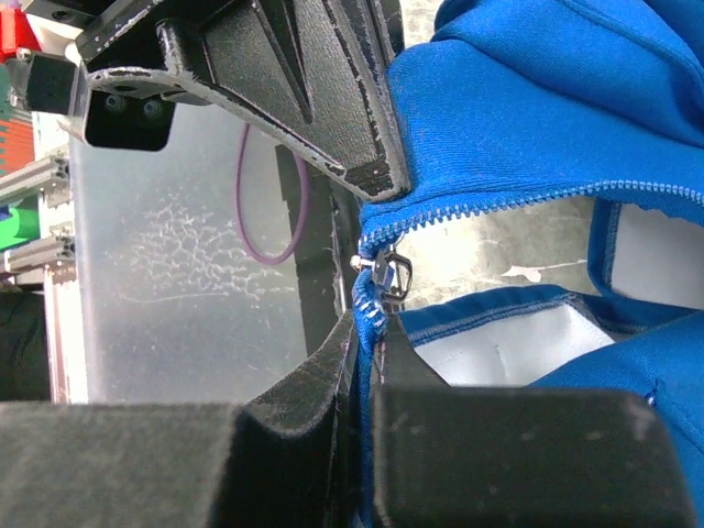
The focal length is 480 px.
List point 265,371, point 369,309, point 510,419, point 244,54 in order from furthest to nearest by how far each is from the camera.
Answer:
point 265,371 → point 244,54 → point 369,309 → point 510,419

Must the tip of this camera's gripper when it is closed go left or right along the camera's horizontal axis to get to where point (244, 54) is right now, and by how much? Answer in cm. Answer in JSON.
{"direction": "left", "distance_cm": 4.1}

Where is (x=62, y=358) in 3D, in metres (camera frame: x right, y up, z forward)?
(-0.429, -0.140, 0.745)

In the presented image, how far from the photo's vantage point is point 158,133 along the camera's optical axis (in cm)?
23.6

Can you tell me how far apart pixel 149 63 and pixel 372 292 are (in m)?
0.113

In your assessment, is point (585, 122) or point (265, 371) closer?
point (585, 122)

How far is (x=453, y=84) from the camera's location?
5.45 inches

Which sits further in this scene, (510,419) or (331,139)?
(331,139)

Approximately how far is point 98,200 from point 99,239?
55 millimetres

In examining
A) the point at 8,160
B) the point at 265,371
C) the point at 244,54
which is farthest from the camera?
the point at 8,160

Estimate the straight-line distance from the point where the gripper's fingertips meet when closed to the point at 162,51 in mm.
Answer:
115

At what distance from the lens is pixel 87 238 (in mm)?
720

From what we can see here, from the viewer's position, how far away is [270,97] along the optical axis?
0.149 metres

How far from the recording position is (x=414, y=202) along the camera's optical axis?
12.9 cm

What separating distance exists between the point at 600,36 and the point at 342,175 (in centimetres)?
9.7

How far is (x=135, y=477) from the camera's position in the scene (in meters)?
0.032

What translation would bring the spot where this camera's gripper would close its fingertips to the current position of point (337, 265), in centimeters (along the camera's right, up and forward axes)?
(-2.2, 1.6, 36.1)

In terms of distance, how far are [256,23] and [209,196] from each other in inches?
18.89

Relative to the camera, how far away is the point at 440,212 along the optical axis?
0.413ft

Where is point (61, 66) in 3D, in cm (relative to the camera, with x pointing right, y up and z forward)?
(-11.7, 8.0, 20.1)

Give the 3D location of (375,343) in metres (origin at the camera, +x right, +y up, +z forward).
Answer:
(0.006, -0.019, 0.112)

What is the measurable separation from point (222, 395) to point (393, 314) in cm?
49.9

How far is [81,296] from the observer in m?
0.722

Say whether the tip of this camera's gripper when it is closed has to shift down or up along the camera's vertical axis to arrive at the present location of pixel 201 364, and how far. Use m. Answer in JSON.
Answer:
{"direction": "down", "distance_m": 0.105}

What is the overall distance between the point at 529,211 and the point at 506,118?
302 millimetres

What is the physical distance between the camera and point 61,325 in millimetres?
750

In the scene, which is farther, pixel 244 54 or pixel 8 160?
pixel 8 160
